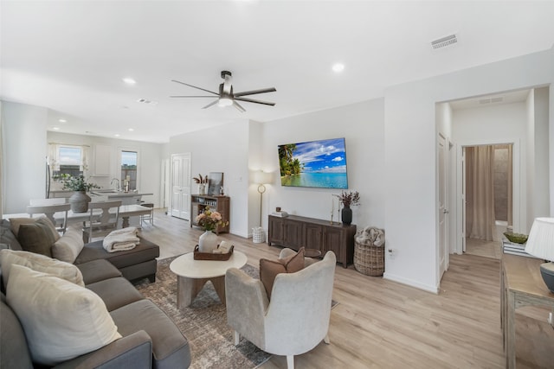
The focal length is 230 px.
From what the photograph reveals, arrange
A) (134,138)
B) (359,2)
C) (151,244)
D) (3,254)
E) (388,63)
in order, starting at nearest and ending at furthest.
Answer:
(3,254)
(359,2)
(388,63)
(151,244)
(134,138)

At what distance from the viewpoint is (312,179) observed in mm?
4523

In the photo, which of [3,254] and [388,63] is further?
[388,63]

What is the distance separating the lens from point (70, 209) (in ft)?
12.9

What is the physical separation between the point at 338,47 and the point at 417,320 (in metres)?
2.92

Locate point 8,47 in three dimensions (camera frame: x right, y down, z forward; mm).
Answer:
(-2860, -1465, 2465)

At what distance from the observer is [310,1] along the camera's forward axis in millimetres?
1759

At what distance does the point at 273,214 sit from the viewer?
4828 millimetres

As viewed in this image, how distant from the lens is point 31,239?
7.25 feet

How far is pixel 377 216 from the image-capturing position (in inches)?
150

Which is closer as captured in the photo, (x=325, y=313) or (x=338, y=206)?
(x=325, y=313)

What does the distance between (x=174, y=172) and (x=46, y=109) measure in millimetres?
3651

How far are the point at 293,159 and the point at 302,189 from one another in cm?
66

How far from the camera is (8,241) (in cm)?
193

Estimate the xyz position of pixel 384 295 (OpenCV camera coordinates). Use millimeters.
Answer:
(1338, 1386, 2875)

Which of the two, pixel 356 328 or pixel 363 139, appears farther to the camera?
pixel 363 139

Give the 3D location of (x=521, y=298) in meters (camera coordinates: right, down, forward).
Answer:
(1.59, 0.74, 1.50)

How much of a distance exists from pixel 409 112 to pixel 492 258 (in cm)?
330

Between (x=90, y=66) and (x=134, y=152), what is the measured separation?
279 inches

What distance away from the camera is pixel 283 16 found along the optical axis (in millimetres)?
1922

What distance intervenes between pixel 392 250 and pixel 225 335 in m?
2.46

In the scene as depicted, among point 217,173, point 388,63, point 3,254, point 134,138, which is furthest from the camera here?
point 134,138

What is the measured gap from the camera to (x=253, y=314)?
5.70 feet
